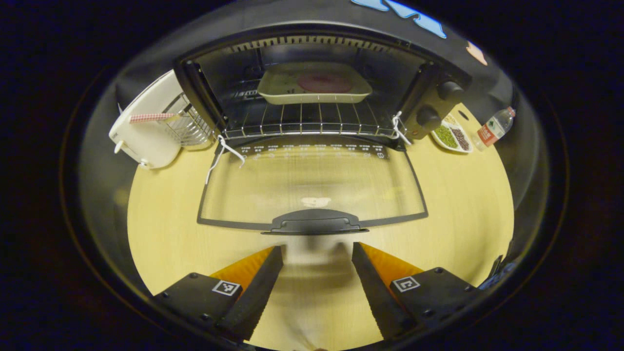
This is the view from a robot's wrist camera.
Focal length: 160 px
Need depth of point (328, 253) from the camera. I need it in millimeters. Number only. 167
Is point (390, 219) nearer than 300 mm to the camera or not? Answer yes or no. yes
What margin of depth does point (328, 173) have over point (379, 272), in millimeters? Number only. 131
Identify whichever of point (365, 126) and point (343, 160) lies farther from the camera. point (343, 160)
